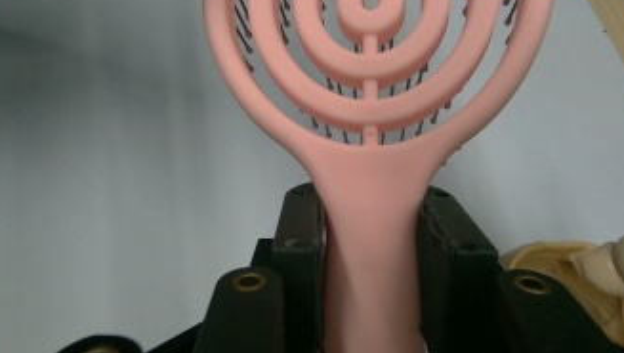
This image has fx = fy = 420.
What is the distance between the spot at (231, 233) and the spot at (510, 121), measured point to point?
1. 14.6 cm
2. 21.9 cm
2.

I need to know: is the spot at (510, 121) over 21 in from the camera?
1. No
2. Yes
1.

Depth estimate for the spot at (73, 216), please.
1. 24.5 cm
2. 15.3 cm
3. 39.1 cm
1.

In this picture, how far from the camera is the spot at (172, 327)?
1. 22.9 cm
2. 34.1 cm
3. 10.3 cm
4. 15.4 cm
1.

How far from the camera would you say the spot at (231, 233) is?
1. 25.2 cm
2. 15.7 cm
1.

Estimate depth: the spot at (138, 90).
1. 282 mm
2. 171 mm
1.

